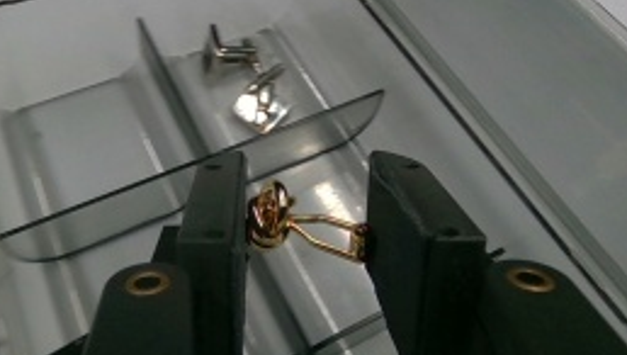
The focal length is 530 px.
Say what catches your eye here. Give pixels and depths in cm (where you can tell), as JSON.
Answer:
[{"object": "gold cufflink", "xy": [297, 224]}, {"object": "divider", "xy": [166, 173], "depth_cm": 14.3}]

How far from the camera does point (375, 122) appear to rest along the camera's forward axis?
0.619ft

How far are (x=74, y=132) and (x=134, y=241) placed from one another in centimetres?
4.7

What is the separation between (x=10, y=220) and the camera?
15.6 centimetres

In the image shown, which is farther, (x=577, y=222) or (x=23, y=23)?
(x=577, y=222)

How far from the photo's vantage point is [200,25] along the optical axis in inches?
7.26

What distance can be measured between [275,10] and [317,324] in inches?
4.57

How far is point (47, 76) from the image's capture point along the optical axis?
16.8 cm

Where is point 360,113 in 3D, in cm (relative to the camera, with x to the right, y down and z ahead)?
(1.5, -2.1, 16.9)

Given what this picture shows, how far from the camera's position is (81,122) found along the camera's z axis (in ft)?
0.571

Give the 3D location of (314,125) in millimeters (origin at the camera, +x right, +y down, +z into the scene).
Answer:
(0, -16, 161)

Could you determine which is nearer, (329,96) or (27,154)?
(27,154)

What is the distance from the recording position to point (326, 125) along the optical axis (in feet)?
0.540

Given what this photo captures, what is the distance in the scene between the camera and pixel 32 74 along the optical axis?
0.163 meters

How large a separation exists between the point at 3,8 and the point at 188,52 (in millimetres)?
67

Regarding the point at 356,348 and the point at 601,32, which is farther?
the point at 601,32

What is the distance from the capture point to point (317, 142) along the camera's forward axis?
0.563 feet
